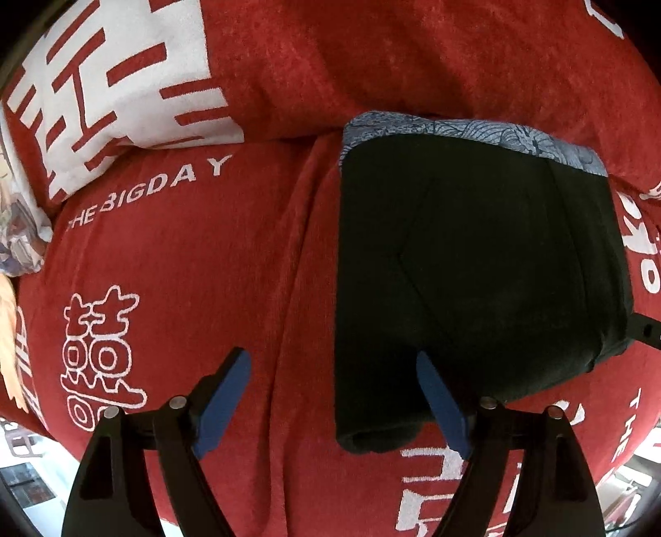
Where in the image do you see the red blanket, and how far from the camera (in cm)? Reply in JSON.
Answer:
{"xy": [247, 269], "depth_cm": 21.0}

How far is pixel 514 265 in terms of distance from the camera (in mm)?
112

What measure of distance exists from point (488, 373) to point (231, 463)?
0.208 meters

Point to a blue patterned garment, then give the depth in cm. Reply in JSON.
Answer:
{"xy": [454, 127], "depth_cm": 13.3}

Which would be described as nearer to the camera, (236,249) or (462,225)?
(462,225)

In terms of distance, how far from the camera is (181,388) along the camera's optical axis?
17.7cm

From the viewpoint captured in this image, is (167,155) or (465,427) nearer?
(465,427)

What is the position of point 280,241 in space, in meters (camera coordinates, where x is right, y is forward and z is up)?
(-0.044, 0.219, 0.035)

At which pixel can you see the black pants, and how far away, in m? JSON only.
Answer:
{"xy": [474, 264], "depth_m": 0.116}

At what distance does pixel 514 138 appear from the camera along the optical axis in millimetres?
132

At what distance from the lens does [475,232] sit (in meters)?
0.120

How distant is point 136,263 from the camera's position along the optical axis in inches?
8.01

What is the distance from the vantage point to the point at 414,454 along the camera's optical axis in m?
0.153

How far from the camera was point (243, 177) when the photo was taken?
23.2cm

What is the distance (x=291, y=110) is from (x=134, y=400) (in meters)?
0.312

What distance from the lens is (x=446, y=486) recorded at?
0.455 ft

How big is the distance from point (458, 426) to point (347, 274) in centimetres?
9.1

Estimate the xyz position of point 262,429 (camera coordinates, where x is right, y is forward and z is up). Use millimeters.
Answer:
(-55, 179, -122)

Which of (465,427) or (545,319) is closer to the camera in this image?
(465,427)

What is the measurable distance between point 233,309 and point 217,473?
154 mm
